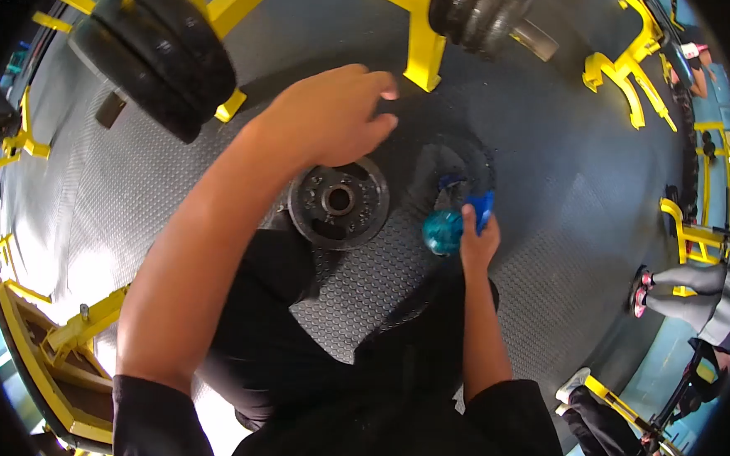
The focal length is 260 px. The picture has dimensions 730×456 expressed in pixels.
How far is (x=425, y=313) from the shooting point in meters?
0.633

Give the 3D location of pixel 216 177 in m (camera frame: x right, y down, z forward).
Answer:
(-0.096, -0.033, 0.144)

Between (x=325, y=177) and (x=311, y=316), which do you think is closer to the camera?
(x=325, y=177)

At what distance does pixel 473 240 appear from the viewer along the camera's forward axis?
0.443 meters

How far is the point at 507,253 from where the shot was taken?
0.695 metres

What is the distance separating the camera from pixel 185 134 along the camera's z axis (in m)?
0.306

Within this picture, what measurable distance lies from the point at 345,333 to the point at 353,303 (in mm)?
100

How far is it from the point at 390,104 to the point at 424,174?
208mm

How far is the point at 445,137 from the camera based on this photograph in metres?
0.644

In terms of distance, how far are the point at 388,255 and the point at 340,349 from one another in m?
0.318

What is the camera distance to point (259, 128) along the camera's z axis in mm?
153

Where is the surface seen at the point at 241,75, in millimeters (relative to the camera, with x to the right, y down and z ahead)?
(-356, -441, 581)

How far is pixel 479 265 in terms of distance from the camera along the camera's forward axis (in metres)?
0.434

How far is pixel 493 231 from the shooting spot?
1.468 feet

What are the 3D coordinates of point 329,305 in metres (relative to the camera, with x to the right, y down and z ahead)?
(-0.098, 0.213, 0.676)

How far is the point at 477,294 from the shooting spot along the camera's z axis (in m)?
0.421

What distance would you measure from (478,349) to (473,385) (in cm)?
6.4

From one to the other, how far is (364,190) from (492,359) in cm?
45.3

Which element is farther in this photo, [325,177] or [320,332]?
[320,332]

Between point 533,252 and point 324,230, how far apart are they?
0.660 meters
